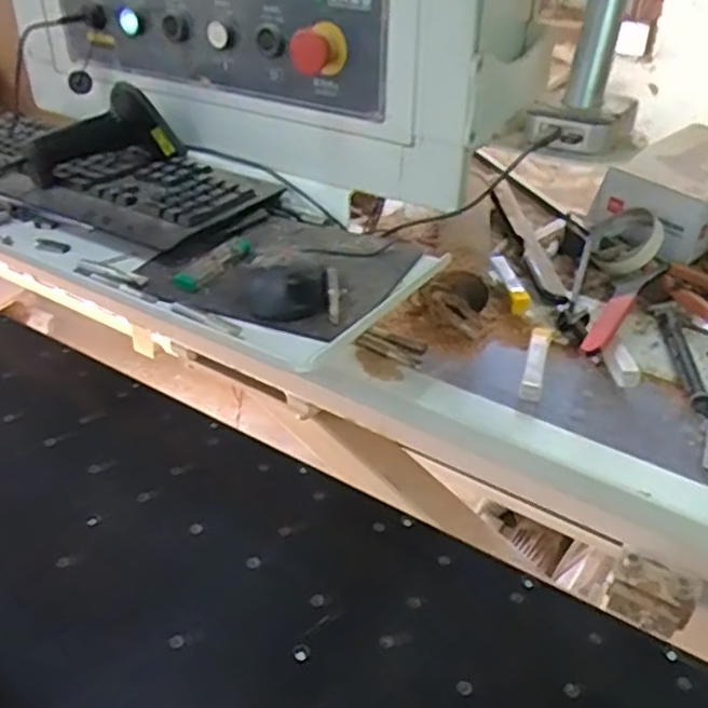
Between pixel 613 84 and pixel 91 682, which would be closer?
pixel 91 682

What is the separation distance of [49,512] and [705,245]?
2.518 feet

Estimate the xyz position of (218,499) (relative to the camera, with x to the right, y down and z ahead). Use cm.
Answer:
(-13.6, 14.6, 74.7)

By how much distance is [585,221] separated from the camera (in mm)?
899

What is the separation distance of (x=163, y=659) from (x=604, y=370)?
463mm

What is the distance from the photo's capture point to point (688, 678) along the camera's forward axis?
595mm

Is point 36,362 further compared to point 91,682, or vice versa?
point 36,362

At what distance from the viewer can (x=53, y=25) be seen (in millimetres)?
797

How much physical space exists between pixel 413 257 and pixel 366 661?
0.35 m

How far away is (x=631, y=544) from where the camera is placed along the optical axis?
97.0 cm

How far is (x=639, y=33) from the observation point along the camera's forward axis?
2.14m

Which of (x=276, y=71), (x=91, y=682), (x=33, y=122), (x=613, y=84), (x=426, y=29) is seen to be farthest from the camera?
(x=613, y=84)

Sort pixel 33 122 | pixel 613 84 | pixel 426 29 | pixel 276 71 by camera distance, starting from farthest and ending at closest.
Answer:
pixel 613 84 > pixel 33 122 > pixel 276 71 > pixel 426 29

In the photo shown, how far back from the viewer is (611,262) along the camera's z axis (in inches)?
32.25

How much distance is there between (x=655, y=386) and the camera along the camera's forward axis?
673 millimetres

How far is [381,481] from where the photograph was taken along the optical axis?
1269 mm

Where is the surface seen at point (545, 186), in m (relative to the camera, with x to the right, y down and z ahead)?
(0.261, -0.229, 1.013)

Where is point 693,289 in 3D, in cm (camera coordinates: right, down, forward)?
(35.6, -6.7, 77.9)

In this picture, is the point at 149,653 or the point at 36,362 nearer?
the point at 149,653

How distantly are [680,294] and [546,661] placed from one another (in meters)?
0.38

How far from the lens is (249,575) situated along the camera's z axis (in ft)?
2.17

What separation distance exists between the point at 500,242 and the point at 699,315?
0.765 ft

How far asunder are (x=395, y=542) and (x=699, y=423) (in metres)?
0.29
